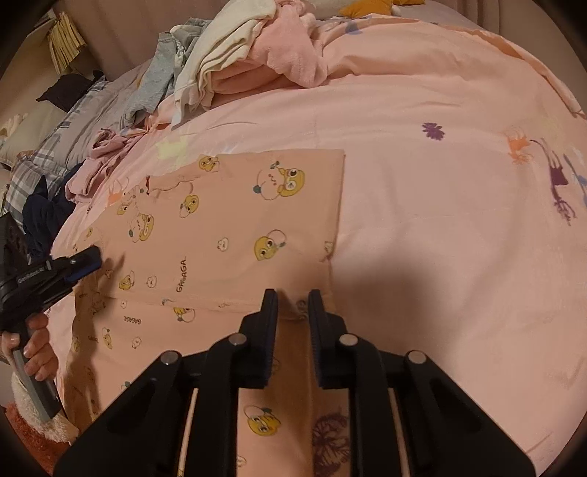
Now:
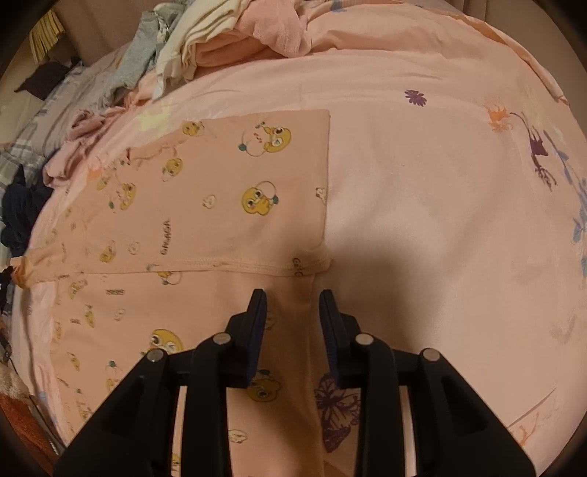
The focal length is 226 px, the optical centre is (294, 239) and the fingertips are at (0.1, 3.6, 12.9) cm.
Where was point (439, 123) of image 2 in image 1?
[457, 159]
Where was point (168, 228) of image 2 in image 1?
[184, 267]
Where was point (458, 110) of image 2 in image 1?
[476, 142]
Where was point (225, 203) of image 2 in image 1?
[238, 248]
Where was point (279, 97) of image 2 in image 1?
[294, 132]
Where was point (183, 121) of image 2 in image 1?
[200, 155]
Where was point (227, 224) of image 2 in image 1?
[239, 269]
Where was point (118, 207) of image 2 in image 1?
[137, 236]
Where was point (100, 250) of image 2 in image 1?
[119, 277]
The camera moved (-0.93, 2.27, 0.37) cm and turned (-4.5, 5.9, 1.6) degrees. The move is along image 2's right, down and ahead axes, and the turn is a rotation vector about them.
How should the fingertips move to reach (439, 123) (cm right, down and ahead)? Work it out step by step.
In image 1: (457, 159)
Lens distortion: too large to triangulate
Depth by eye ≈ 16.4 cm
Right of the camera ≈ 14.2 cm
Down from the camera ≈ -11.4 cm
Offset = (right, down, depth) − fingertips = (14.2, -11.4, 16.4) − (0.1, 3.6, 12.9) = (14.1, -15.0, 3.5) cm
Would closing now pinch that exact spot? no
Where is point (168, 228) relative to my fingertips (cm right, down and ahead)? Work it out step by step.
In image 1: (184, 267)
Lens distortion: too large to triangulate
Depth by eye ≈ 16.8 cm
Right of the camera ≈ -10.6 cm
Down from the camera ≈ -1.0 cm
Offset = (right, down, depth) − fingertips = (-10.6, -1.0, 16.8) − (0.1, 3.6, 12.9) = (-10.7, -4.6, 3.9) cm
Would closing now pinch that exact spot? no
